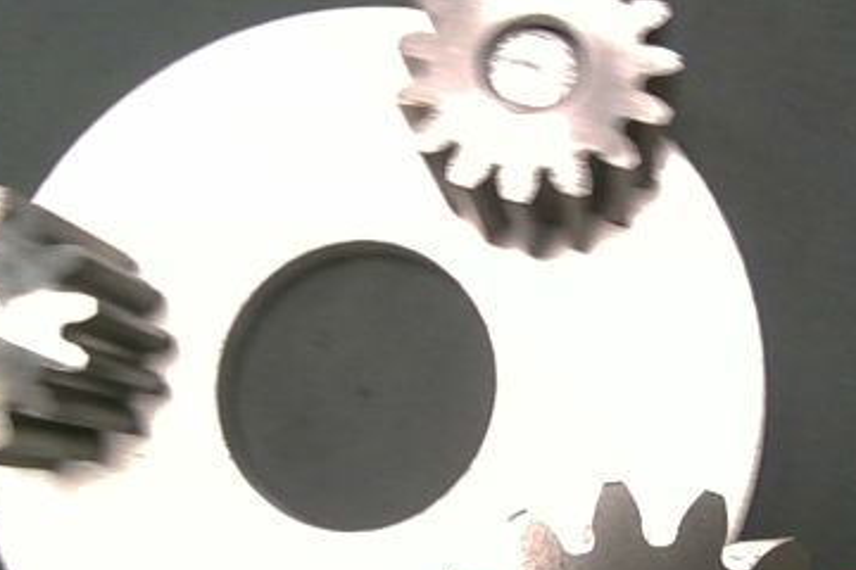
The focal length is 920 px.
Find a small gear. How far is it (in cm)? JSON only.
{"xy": [538, 119], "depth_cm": 13.0}
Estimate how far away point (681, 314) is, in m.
0.15
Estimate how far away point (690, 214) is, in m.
0.15
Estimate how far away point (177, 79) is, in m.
0.16
